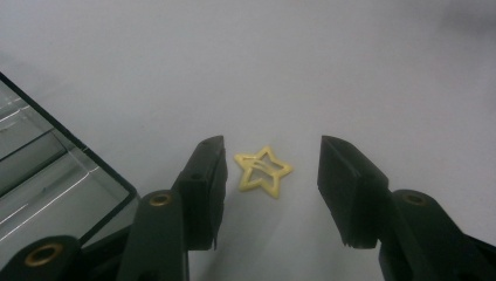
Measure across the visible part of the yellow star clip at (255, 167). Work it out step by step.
Real span ≈ 2.6 cm
Edges: (237, 164), (285, 174)
Span in the image = √((285 − 237)² + (174 − 164)²) = 49 px
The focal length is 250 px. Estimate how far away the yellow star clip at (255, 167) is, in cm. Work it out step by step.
Distance from the camera = focal length × real span / span in the image = 250 × 2.6 / 49 = 13.3 cm
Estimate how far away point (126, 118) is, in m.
0.15
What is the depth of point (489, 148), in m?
0.16
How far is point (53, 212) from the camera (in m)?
0.11
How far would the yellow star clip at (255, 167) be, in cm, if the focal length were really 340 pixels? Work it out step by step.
Distance from the camera = focal length × real span / span in the image = 340 × 2.6 / 49 = 18.0 cm
